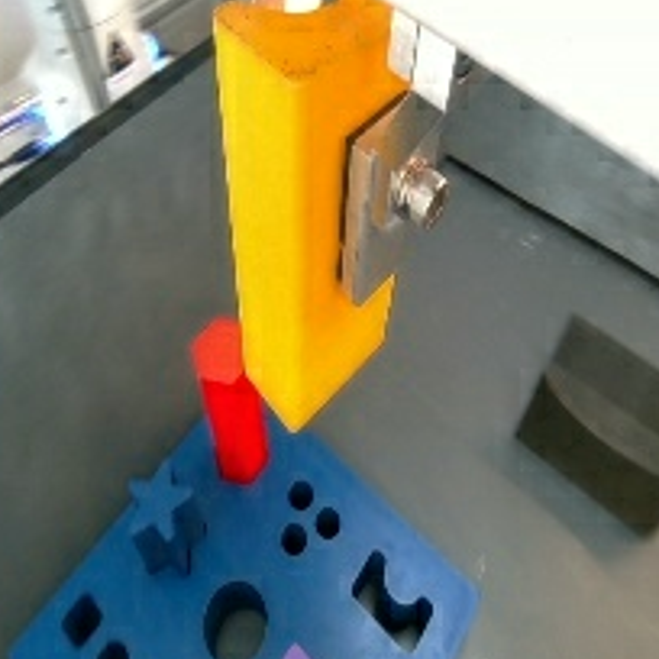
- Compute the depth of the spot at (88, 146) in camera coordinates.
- 39.9 centimetres
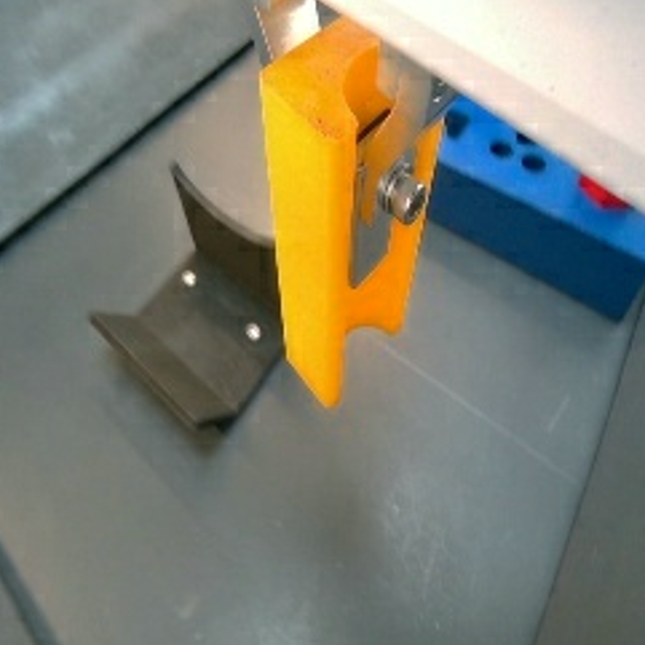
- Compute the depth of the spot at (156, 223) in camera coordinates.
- 40.8 centimetres
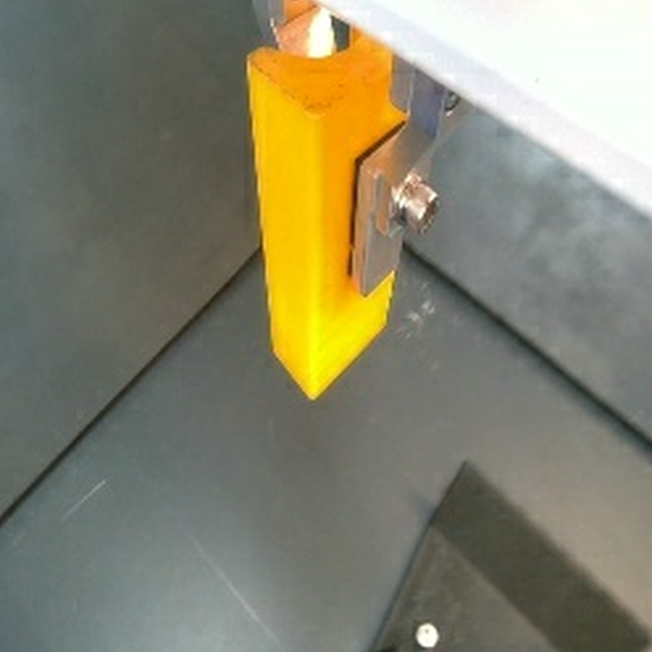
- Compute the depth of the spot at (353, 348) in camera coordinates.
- 19.0 centimetres
